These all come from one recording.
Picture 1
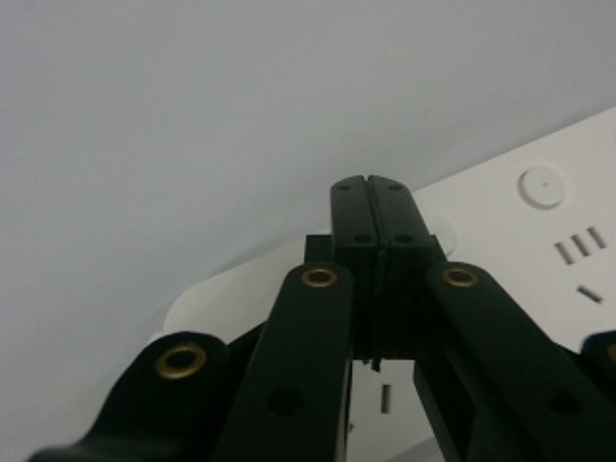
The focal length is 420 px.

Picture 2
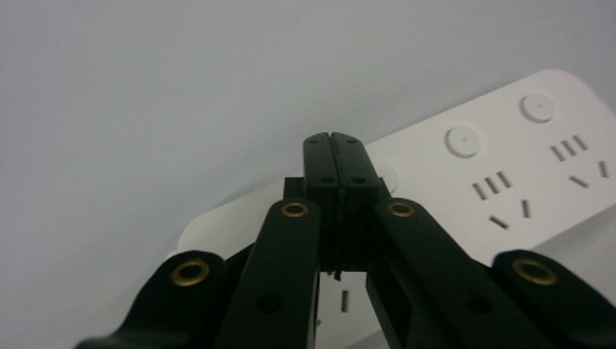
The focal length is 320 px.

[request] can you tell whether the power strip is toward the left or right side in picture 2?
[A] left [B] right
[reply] B
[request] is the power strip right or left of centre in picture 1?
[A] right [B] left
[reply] A
